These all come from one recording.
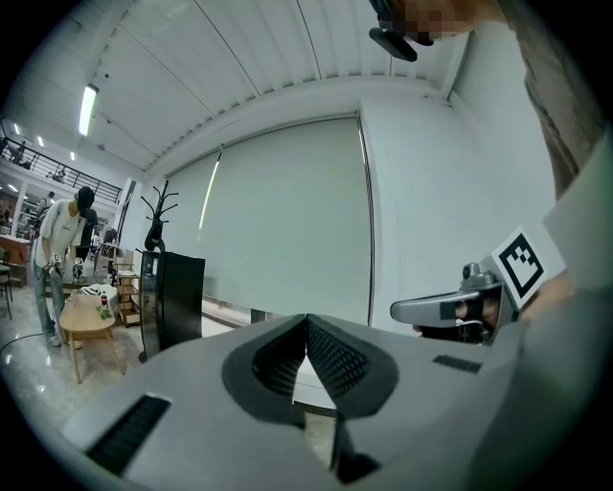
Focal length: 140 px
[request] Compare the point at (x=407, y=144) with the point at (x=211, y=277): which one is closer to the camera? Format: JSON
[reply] {"answer": "point at (x=407, y=144)"}
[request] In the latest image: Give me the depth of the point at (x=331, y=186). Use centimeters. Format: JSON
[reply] {"answer_cm": 112.9}
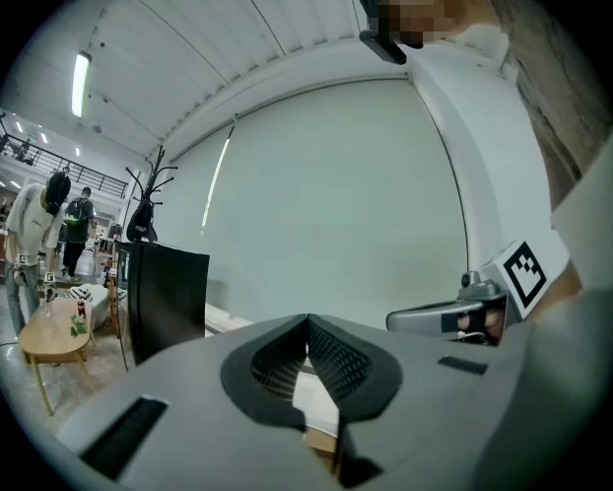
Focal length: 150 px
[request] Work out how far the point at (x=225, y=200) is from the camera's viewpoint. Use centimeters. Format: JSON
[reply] {"answer_cm": 107.0}
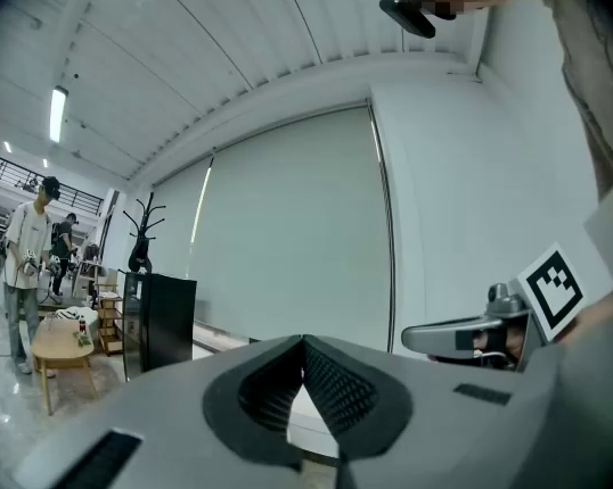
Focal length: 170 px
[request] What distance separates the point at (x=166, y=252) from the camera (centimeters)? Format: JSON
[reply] {"answer_cm": 173.3}
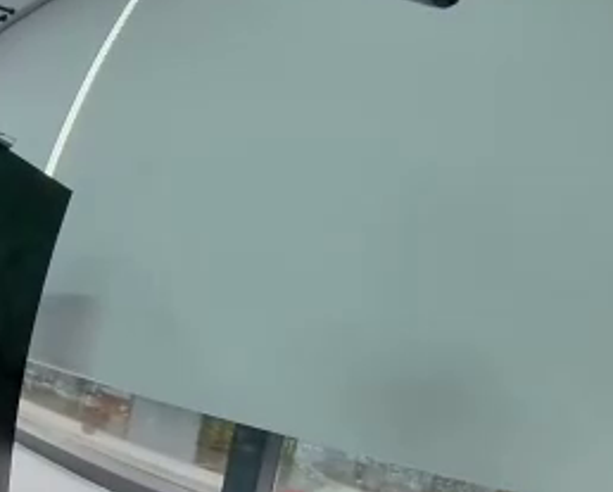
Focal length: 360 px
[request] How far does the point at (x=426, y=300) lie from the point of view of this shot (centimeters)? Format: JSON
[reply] {"answer_cm": 62.1}
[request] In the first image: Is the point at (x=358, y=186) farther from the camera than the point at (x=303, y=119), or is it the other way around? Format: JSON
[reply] {"answer": "point at (x=303, y=119)"}
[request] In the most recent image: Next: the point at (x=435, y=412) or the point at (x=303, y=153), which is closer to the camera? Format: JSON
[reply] {"answer": "point at (x=435, y=412)"}
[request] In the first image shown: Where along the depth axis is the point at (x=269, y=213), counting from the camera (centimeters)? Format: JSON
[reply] {"answer_cm": 123.5}
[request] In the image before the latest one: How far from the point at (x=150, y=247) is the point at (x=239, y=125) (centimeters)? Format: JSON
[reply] {"answer_cm": 202.3}
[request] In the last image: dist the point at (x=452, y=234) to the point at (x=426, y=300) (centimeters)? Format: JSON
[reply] {"answer_cm": 13.7}
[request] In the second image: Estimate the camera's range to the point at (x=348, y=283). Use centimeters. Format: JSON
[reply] {"answer_cm": 67.3}
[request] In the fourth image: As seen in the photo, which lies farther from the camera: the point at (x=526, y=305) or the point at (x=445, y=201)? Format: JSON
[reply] {"answer": "point at (x=445, y=201)"}
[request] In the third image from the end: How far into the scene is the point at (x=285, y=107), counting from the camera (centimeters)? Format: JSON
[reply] {"answer_cm": 105.2}
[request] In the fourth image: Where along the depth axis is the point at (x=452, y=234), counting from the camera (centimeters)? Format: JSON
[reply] {"answer_cm": 66.1}
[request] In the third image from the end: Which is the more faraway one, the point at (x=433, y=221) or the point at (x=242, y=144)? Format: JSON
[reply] {"answer": "point at (x=242, y=144)"}
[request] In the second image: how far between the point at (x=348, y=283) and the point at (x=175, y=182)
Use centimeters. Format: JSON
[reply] {"answer_cm": 247.6}
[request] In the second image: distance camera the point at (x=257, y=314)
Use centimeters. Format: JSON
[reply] {"answer_cm": 81.7}
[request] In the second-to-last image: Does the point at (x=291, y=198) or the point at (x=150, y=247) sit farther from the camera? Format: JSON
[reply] {"answer": "point at (x=150, y=247)"}
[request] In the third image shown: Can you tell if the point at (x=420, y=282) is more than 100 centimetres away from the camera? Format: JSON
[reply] {"answer": false}
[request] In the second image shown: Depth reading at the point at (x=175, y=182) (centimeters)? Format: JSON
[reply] {"answer_cm": 159.3}
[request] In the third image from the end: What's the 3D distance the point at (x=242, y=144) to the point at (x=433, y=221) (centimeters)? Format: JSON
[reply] {"answer_cm": 154.1}
